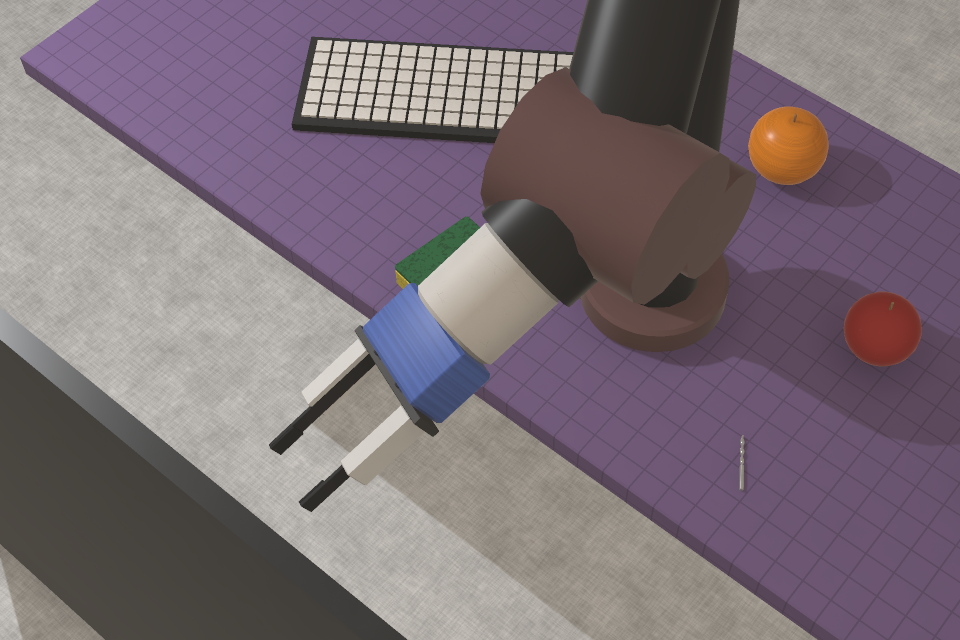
Operator: If you stretched a string from point (381, 45) straight to point (109, 412), how long would it be (feet)? Reply in plain English.
Robot: From point (381, 45) to point (109, 412) it is 2.1 feet.
Operator: If you stretched a string from point (379, 378) straight to point (714, 247), how long would it be (feet)? Reply in plain English.
Robot: From point (379, 378) to point (714, 247) it is 3.5 feet.
Operator: If you stretched a string from point (502, 119) straight to point (873, 364), how long would it be (feet)? Reply in plain English.
Robot: From point (502, 119) to point (873, 364) it is 1.5 feet.
Operator: Which has the lower depth value, point (714, 247) or point (502, 119)? Reply in plain English.
Robot: Measured from the camera, the closer of point (714, 247) and point (502, 119) is point (714, 247).
Operator: depth from camera for point (629, 115)
Use feet. Reply in plain English.
Robot: The range from the camera to point (629, 115) is 2.9 feet.
